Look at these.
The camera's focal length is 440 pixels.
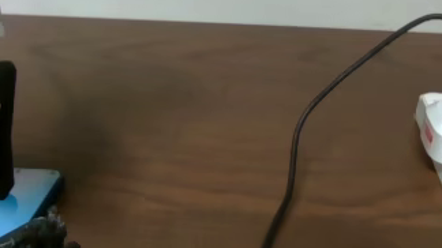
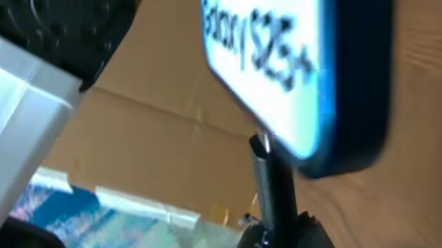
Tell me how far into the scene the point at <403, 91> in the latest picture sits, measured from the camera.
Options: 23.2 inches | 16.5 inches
23.2 inches

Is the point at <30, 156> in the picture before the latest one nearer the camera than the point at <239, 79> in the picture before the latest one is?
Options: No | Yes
Yes

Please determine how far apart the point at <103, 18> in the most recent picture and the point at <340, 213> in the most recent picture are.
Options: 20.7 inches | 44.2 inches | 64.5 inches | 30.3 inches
20.7 inches

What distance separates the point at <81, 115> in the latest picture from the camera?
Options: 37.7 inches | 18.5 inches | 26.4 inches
37.7 inches

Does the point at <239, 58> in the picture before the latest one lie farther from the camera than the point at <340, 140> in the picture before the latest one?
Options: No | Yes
Yes

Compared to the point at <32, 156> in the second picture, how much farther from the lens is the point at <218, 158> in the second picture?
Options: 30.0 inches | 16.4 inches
30.0 inches

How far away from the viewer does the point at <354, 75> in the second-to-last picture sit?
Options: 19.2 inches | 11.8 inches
19.2 inches

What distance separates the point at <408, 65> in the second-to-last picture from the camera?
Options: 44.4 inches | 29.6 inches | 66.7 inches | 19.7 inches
19.7 inches

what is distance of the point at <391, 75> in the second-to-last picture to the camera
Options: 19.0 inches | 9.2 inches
19.0 inches

